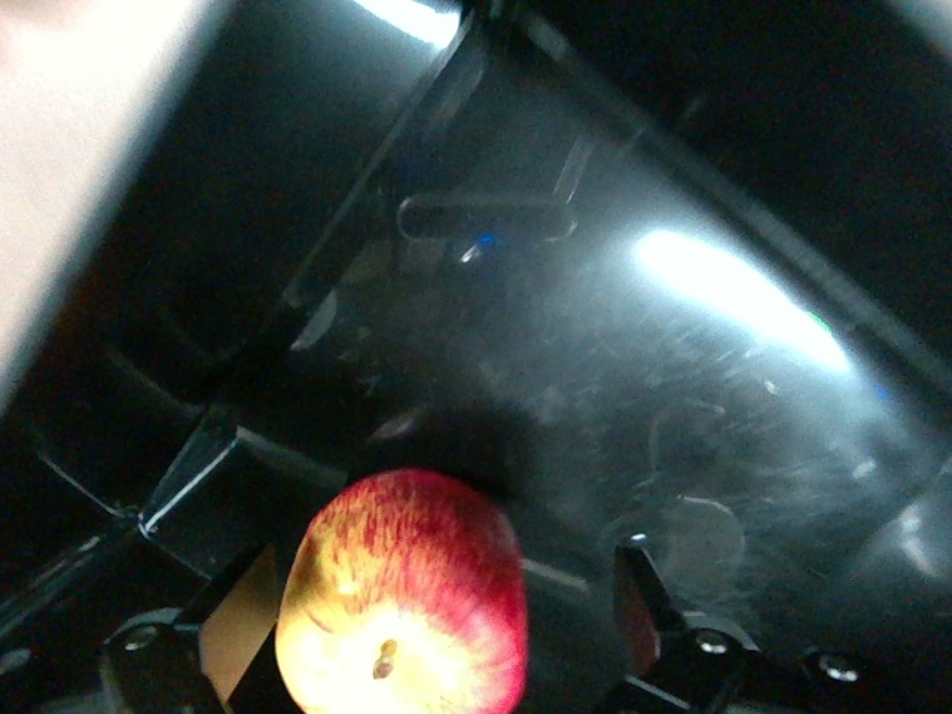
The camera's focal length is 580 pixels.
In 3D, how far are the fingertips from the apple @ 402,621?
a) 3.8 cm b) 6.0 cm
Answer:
a) 3.8 cm
